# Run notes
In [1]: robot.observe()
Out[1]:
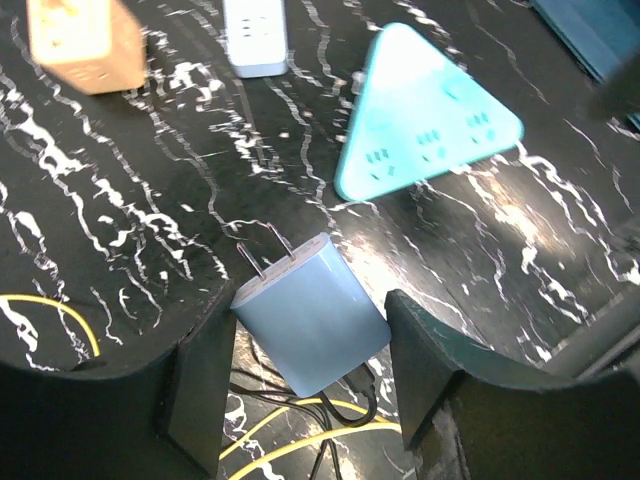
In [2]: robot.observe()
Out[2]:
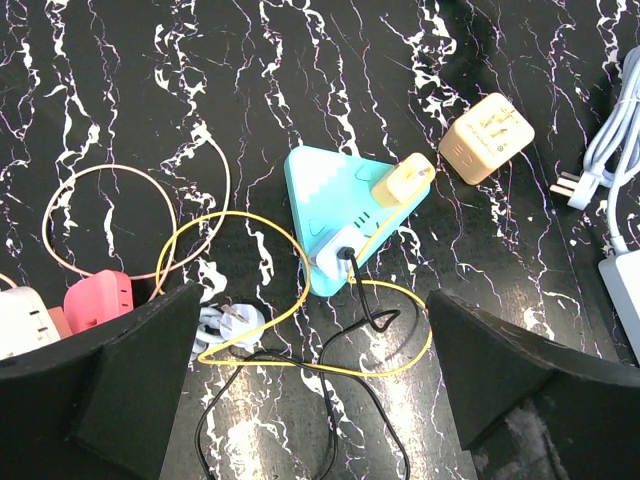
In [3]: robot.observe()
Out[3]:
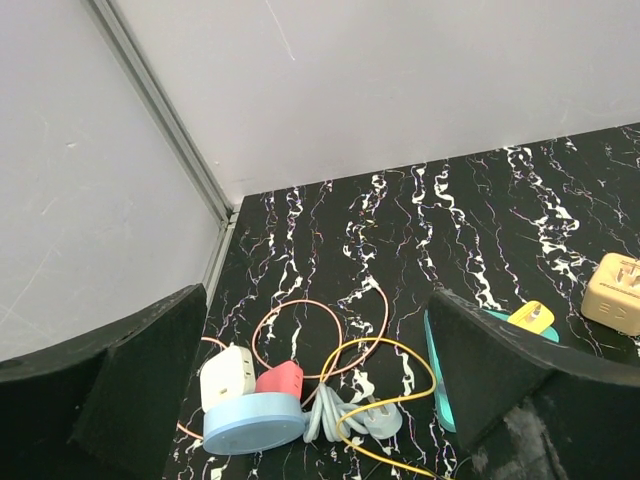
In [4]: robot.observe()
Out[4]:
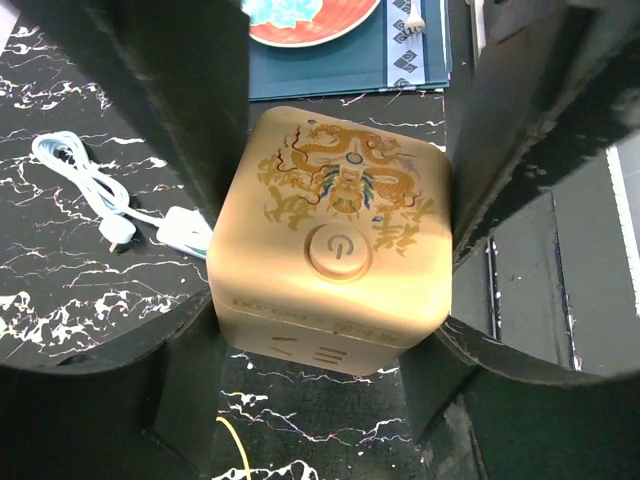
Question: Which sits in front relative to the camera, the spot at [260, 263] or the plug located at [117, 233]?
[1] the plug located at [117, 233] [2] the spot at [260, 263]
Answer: 2

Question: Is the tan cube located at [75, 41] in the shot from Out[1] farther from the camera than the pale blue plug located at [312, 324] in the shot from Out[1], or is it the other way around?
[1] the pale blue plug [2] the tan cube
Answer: 2

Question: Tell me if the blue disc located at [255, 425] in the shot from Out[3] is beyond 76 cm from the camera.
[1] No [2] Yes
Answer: 1

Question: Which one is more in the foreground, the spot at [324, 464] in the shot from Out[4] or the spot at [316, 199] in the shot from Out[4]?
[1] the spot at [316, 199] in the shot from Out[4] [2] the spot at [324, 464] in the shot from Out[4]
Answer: 1

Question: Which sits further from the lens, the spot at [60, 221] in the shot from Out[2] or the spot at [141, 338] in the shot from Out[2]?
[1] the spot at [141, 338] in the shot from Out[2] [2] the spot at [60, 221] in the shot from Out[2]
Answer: 2

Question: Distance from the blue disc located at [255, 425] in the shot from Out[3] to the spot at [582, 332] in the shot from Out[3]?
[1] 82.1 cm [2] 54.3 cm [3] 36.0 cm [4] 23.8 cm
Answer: 3

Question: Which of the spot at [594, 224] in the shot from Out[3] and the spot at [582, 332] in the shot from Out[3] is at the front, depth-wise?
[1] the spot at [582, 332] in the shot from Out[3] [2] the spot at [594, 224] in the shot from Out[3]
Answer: 1

